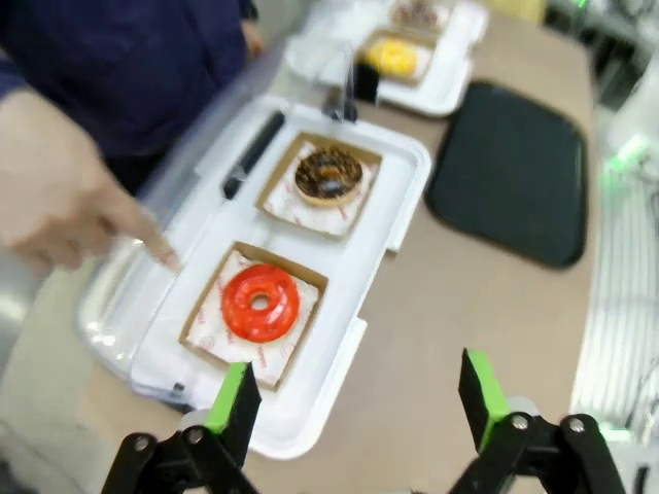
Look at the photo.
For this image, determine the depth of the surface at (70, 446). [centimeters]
95.0 centimetres

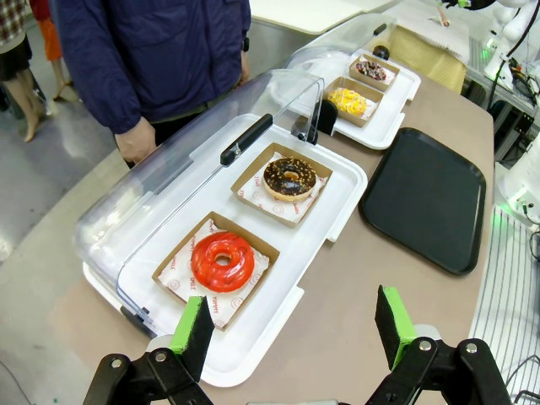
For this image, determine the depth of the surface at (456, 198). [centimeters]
59.2 centimetres

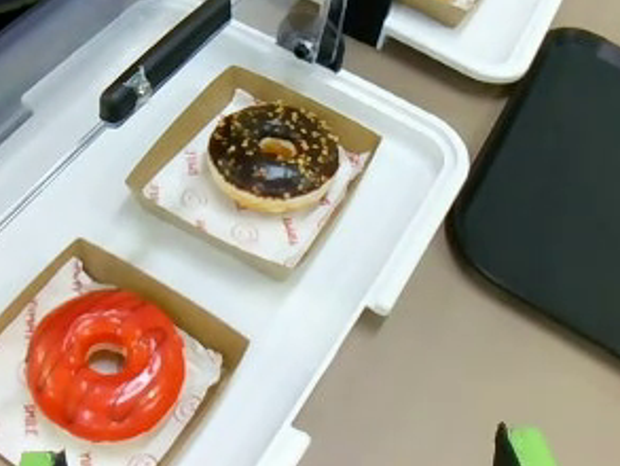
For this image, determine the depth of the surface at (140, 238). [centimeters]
50.5 centimetres

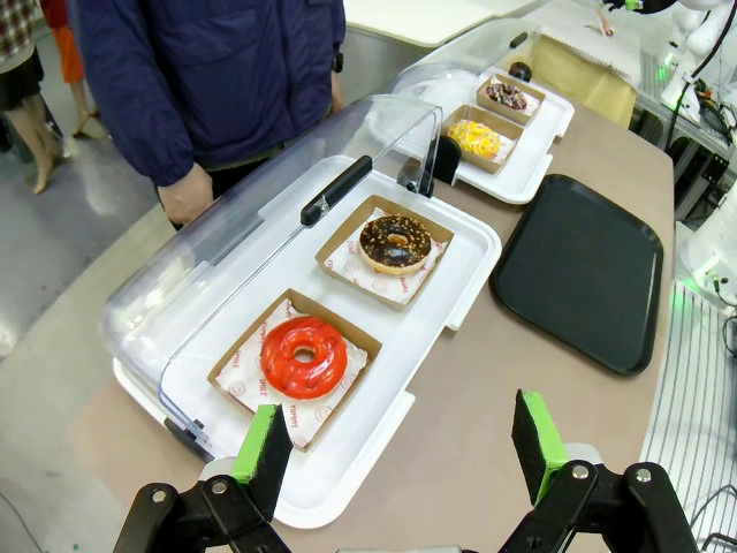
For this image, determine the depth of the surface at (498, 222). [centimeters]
61.7 centimetres

